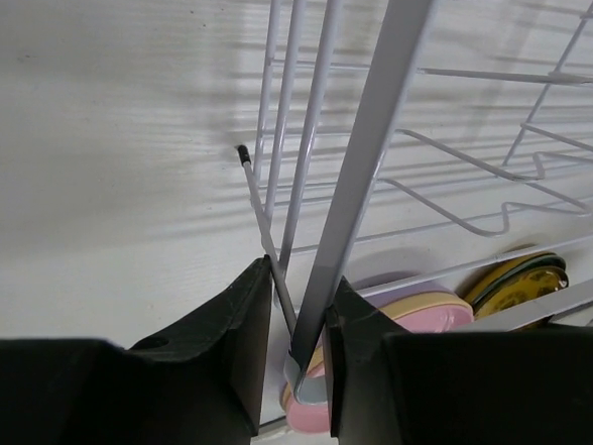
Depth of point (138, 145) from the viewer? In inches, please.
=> Point (138, 145) sits about 7.0 in away.
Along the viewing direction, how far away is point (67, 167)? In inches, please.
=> Roughly 6.7 in.
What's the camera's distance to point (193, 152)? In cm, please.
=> 19.0 cm, roughly.
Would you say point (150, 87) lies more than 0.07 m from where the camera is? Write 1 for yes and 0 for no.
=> 1
